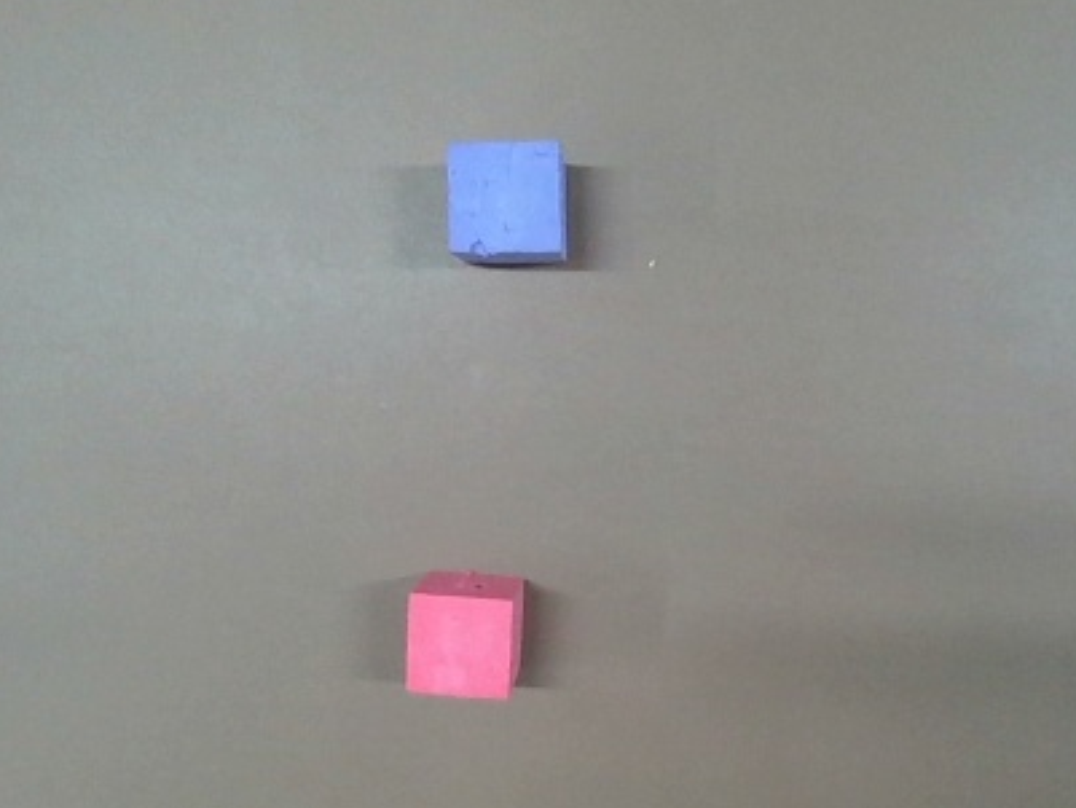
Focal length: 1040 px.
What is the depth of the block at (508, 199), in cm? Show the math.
True size ~ 6.4 cm
Opposite edges: (508, 143), (508, 264)
Apparent size = 264 - 143 = 121 px
Distance = focal length * true size / apparent size = 1040 * 6.4 / 121 = 55.0 cm
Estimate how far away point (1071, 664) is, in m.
0.649
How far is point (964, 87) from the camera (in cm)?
60.6
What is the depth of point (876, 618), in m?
0.648
